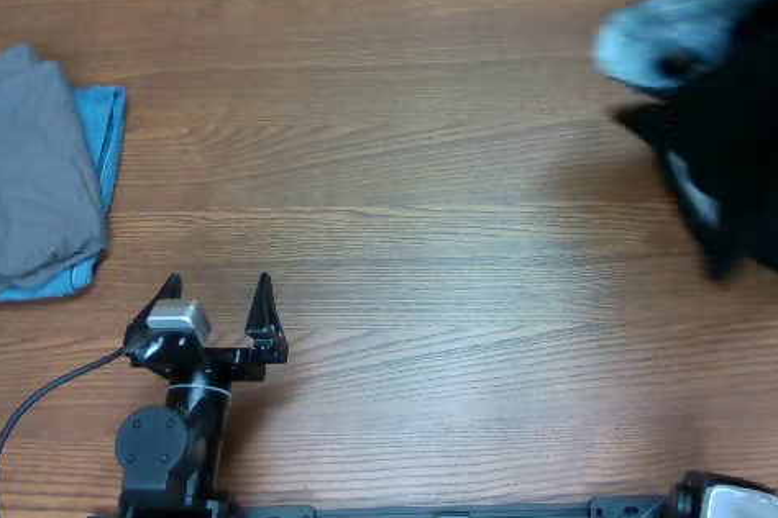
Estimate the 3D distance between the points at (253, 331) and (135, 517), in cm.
18.3
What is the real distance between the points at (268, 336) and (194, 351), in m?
0.07
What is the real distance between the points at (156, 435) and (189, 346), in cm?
11.6
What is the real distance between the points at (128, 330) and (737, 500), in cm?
56.4
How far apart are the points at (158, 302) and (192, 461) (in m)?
0.18
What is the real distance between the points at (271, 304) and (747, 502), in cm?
46.0
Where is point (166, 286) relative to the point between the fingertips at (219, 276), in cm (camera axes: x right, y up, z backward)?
-5.0, -0.9, 1.0
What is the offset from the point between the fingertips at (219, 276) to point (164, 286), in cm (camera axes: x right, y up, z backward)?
-5.2, -0.9, 0.9
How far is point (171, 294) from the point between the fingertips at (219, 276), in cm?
5.3
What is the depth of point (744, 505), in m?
0.61
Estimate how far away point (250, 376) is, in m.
0.72
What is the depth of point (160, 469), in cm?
57.8
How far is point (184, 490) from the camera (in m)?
0.62
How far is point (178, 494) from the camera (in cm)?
60.3
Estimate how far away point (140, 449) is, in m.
0.58
